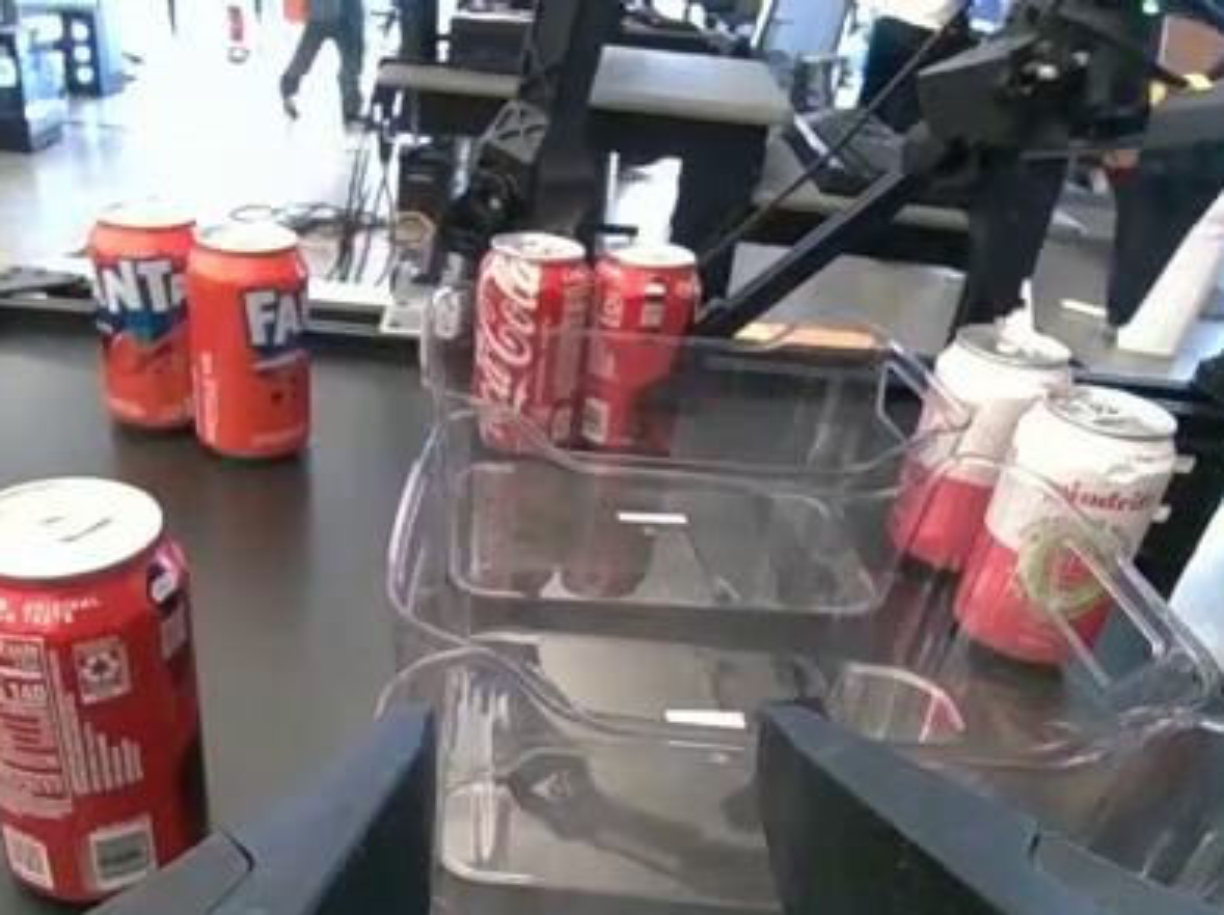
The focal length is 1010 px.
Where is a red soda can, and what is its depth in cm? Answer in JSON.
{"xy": [141, 234], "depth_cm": 56.2}
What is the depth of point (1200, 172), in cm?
43.3
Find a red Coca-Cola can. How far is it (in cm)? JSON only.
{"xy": [531, 340], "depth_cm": 60.9}
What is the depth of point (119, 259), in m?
0.566
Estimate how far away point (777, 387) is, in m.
0.636
